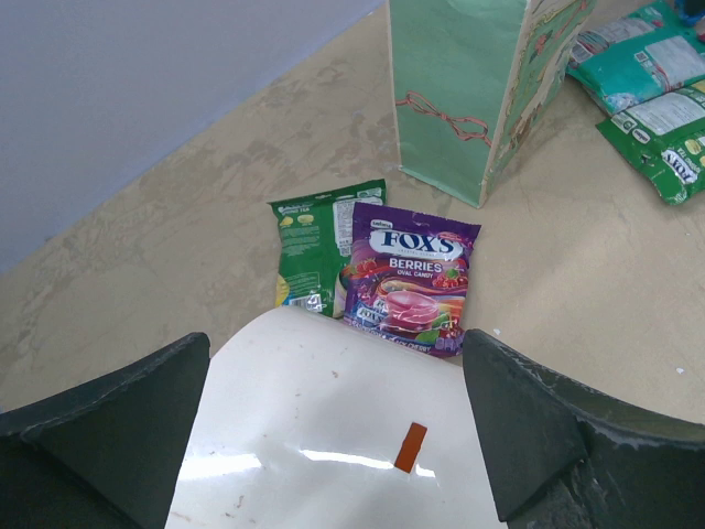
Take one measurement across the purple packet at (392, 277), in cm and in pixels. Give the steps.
Actual span ≈ 12.2 cm
Endpoints: (346, 271), (466, 289)
Span in pixels = √((466 − 346)² + (289 − 271)²) = 121 px
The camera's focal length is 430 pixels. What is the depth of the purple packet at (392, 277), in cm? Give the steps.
Depth = focal length × actual span / span in pixels = 430 × 12.2 / 121 = 43.4 cm
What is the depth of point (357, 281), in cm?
43.5
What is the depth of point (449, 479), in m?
0.18
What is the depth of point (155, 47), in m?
0.51
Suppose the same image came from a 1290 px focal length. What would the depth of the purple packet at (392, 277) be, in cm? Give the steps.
Depth = focal length × actual span / span in pixels = 1290 × 12.2 / 121 = 130.1 cm
